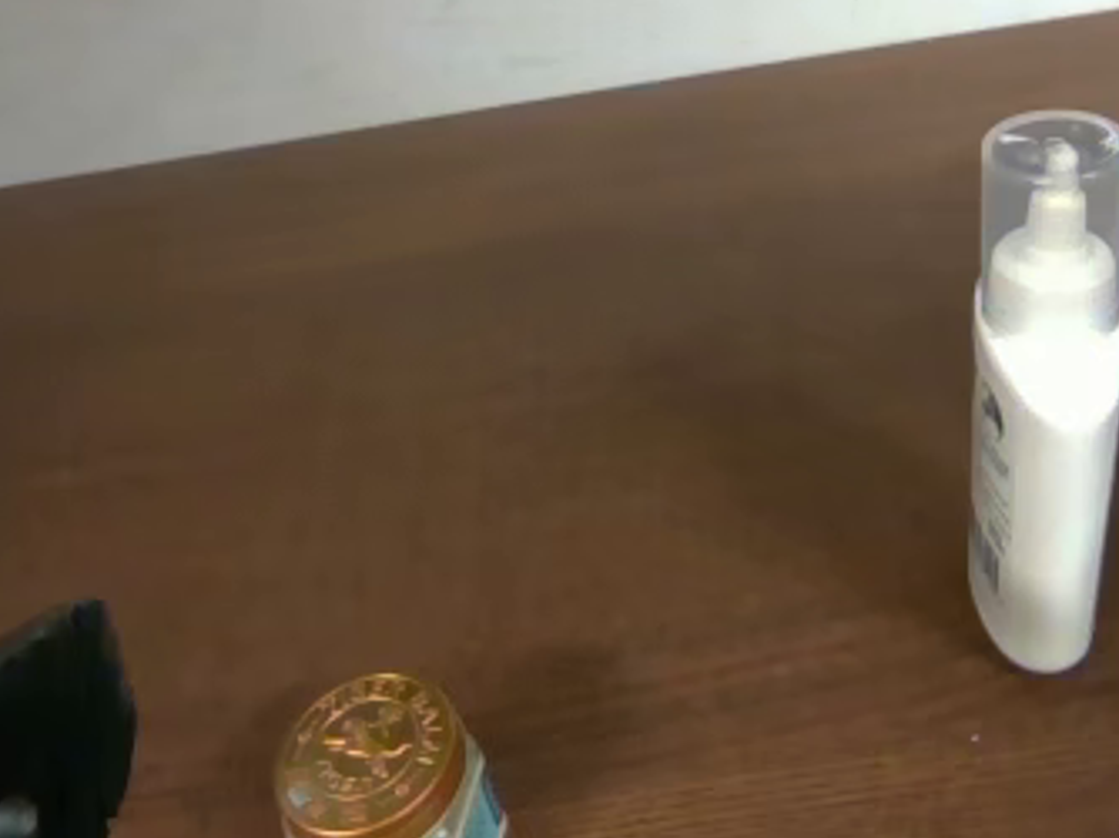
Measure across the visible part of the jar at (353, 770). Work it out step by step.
Real size ≈ 4.3 cm
Edges: (276, 770), (484, 770)
Size in pixels = 484 - 276 = 208 px
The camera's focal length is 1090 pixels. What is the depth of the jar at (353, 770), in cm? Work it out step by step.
Distance from the camera = focal length · real size / size in pixels = 1090 · 4.3 / 208 = 22.5 cm
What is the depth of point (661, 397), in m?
0.389
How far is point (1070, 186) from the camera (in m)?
0.217
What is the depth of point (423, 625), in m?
0.316
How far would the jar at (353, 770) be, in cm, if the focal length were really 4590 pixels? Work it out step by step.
Distance from the camera = focal length · real size / size in pixels = 4590 · 4.3 / 208 = 94.9 cm
